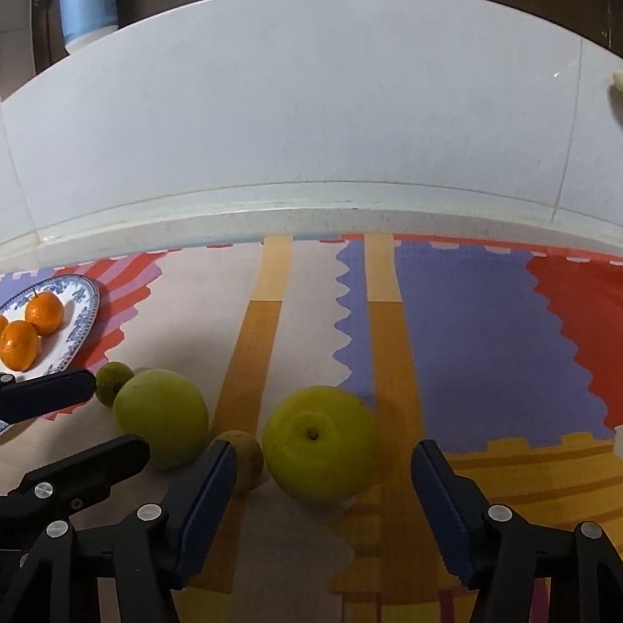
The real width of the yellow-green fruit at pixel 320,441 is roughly 0.046 m.
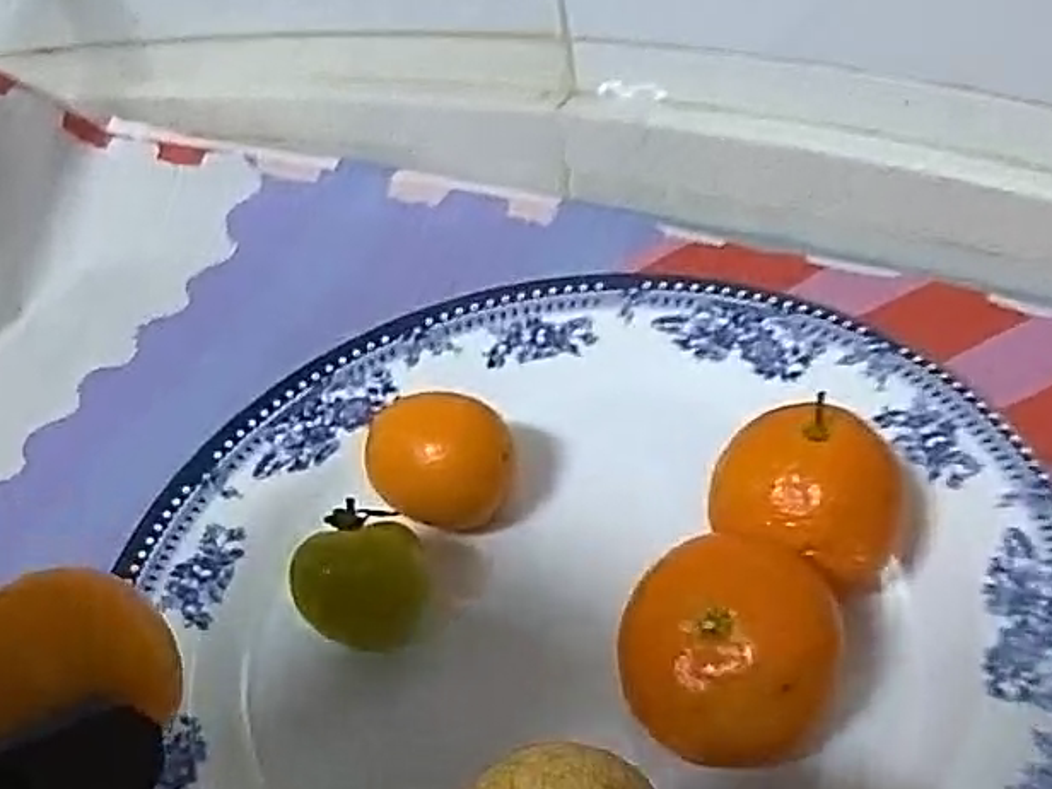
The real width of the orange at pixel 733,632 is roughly 0.039 m.
